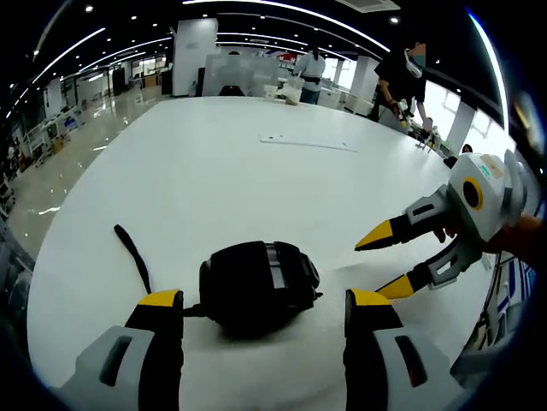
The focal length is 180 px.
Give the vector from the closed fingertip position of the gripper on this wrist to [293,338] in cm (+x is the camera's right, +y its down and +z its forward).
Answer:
(2.0, 6.8, 2.5)

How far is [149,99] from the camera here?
338.5cm

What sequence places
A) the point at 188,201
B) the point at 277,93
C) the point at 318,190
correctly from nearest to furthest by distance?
the point at 188,201 < the point at 318,190 < the point at 277,93

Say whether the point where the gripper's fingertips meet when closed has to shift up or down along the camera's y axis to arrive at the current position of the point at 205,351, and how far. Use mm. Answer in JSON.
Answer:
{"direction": "down", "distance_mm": 74}

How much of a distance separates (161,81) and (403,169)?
5.892 metres

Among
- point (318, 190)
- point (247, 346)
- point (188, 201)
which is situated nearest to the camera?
point (247, 346)

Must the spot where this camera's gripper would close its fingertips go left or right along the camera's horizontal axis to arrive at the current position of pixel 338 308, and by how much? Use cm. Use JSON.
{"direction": "right", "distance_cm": 7.2}

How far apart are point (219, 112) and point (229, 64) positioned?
558mm

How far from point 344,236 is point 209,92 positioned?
107.0 centimetres

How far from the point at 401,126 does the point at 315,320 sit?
163.7 centimetres

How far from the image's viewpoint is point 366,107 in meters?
4.466

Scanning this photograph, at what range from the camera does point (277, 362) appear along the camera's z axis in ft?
0.400

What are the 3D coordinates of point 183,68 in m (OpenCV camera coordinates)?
(-2.366, -3.849, 3.424)

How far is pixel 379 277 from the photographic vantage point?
0.648 ft

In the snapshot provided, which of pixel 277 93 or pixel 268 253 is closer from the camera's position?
pixel 268 253

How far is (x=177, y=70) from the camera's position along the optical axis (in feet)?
11.236

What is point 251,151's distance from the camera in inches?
14.90

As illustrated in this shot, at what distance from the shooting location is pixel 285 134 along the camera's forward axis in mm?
484

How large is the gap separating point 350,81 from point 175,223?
6940mm

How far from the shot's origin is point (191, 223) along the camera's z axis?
22.2 cm

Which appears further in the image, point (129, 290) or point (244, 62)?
point (244, 62)

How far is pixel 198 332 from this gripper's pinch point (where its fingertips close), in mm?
94

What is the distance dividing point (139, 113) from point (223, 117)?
4.144 metres

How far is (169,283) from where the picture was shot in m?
0.160

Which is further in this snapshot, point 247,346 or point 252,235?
point 252,235

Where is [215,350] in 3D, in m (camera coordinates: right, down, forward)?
(-0.049, 0.131, 0.123)

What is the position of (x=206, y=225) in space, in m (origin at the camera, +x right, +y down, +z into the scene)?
(-0.081, 0.022, 0.223)
